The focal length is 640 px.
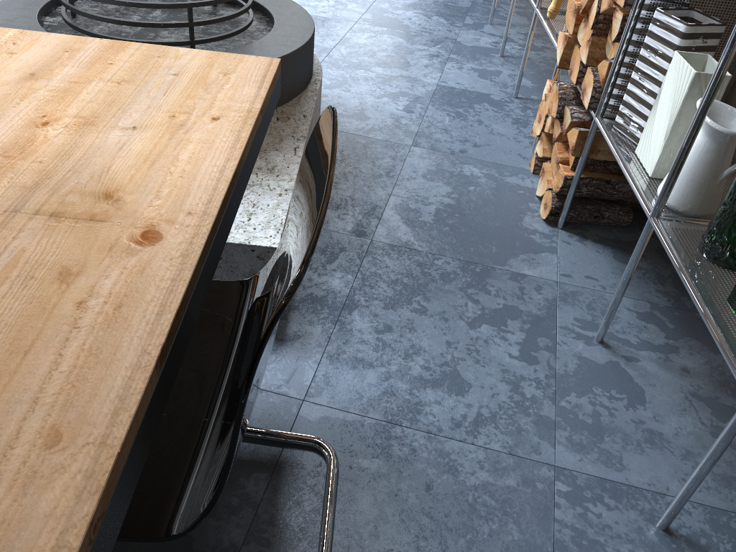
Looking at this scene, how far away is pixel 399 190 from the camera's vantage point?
233 cm

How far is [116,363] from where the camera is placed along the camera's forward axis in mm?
623

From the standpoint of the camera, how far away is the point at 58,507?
50 centimetres

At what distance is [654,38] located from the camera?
5.64 feet

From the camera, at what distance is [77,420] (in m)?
0.57

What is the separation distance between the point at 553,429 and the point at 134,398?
118 cm

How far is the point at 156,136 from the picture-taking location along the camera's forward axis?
3.22 feet

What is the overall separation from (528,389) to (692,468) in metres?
0.41

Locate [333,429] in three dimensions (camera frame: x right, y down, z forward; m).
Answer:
(-0.08, 0.36, 1.47)

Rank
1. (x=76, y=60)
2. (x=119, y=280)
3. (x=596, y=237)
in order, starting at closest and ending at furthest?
(x=119, y=280) < (x=76, y=60) < (x=596, y=237)

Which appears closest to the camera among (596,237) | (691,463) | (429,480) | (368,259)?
(429,480)

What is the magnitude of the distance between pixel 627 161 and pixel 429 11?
8.96 ft

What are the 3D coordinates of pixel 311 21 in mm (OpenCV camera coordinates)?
(-213, -952, 2401)

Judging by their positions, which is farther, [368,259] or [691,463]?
[368,259]

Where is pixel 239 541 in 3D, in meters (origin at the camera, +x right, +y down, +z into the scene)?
(-0.25, 0.52, 1.24)

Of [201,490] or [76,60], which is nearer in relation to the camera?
[201,490]

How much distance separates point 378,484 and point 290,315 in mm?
566

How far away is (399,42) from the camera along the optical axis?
3.57 m

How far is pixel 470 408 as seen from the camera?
1558 millimetres

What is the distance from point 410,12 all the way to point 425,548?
3526mm

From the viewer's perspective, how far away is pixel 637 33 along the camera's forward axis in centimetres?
181

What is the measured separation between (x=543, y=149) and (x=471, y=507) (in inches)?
59.4

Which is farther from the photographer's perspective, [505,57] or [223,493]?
[505,57]
